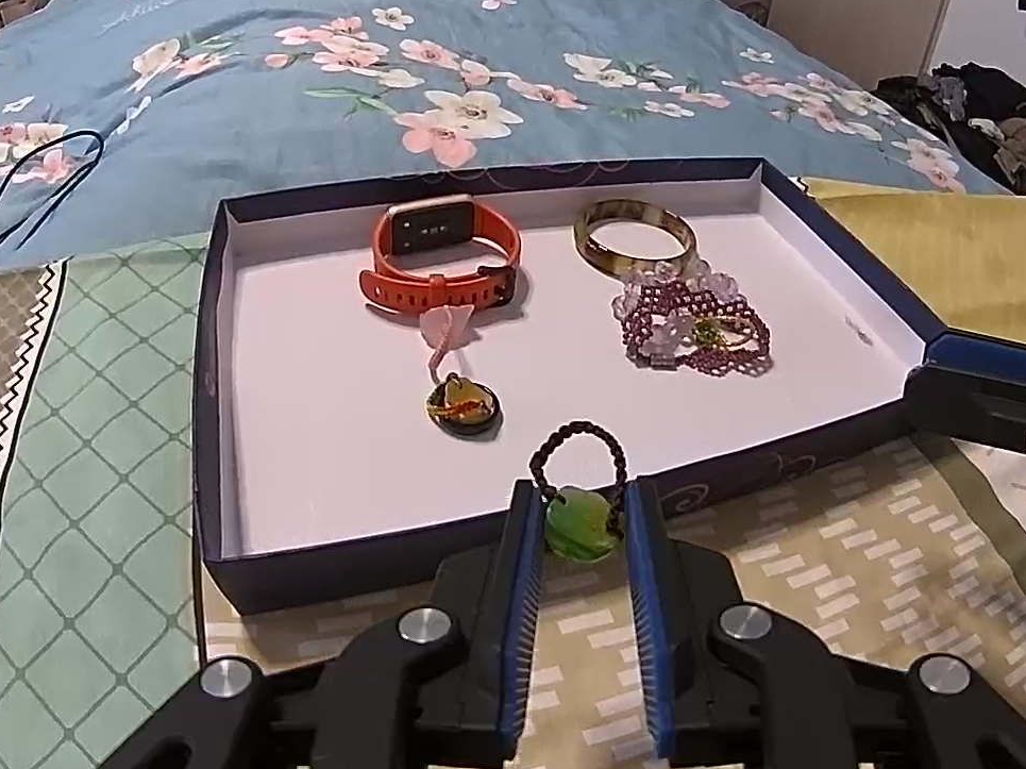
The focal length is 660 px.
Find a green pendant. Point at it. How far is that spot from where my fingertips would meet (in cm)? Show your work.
Where the fingertips would meet: at (579, 503), depth ≈ 13.1 cm
Green pendant: at (575, 522), depth ≈ 12.3 cm
Forward = object depth - fingertip depth = 12.3 - 13.1 = -0.8 cm
Right of the fingertips ≈ -0.1 cm
Down from the fingertips ≈ 0.2 cm
Distance = sqrt(forward^2 + right^2 + down^2) = sqrt((-0.8)^2 + (-0.1)^2 + 0.2^2) = 0.8 cm
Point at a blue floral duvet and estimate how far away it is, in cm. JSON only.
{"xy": [274, 43], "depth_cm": 61.9}
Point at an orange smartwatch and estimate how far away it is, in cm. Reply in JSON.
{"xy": [427, 224], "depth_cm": 28.9}
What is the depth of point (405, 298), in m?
0.26
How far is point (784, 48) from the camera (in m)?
1.08
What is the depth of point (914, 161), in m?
0.76
